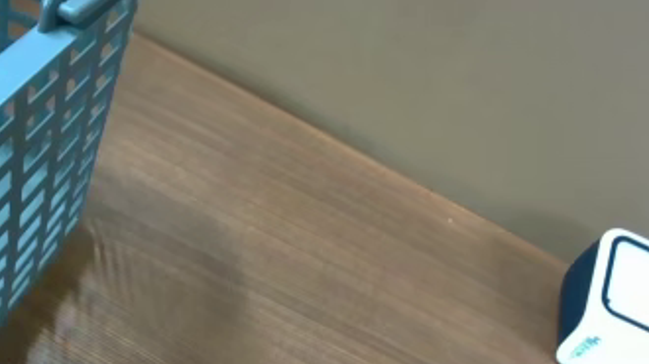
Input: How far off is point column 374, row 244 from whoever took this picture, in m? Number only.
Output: 0.624
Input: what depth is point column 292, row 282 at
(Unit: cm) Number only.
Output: 55.6
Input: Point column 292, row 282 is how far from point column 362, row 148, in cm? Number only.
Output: 23.1
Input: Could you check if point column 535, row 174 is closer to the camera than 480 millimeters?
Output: nope
